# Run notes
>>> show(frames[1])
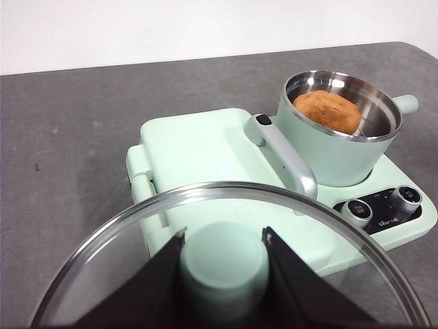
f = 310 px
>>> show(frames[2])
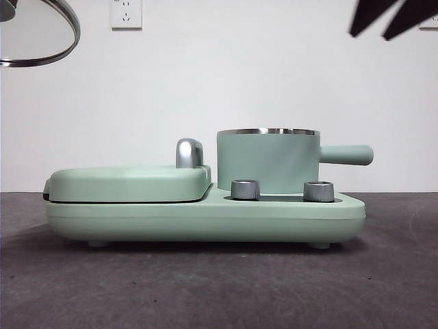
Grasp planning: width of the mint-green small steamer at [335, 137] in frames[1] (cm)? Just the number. 14.4
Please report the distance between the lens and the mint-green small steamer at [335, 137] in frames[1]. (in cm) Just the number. 36.1
